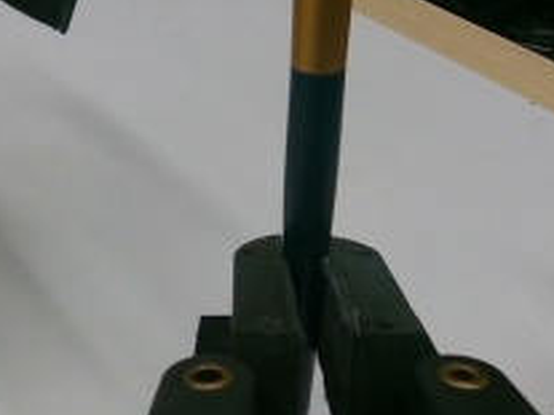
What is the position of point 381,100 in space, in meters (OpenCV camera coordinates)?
(0.062, -0.063, 0.356)

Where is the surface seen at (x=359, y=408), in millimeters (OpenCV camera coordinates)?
(11, 26, 75)

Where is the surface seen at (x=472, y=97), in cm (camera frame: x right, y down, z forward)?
(11.9, -6.6, 36.7)

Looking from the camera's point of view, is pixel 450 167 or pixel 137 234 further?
pixel 450 167

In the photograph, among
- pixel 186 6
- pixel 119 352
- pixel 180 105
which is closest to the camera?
pixel 119 352

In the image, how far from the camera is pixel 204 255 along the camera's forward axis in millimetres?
255

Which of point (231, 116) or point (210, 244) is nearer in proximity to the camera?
point (210, 244)

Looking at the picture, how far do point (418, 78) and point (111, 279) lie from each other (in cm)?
23.7

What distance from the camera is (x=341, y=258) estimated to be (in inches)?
3.82

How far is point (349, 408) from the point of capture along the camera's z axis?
76 millimetres

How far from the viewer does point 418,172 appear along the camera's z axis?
30.9 centimetres

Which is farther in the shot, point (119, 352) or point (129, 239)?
point (129, 239)

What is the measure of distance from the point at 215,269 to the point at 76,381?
2.91 inches

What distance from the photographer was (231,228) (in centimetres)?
26.8

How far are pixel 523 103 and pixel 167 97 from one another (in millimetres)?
215

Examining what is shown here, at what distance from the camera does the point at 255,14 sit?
425mm

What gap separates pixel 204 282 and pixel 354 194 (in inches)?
3.64

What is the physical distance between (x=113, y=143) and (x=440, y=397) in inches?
10.58

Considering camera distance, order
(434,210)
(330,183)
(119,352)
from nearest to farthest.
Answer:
(330,183) → (119,352) → (434,210)

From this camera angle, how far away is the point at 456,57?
1.461ft

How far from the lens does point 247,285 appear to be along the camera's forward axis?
88mm

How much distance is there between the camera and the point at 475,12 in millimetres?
1746

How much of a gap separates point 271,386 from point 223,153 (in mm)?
241
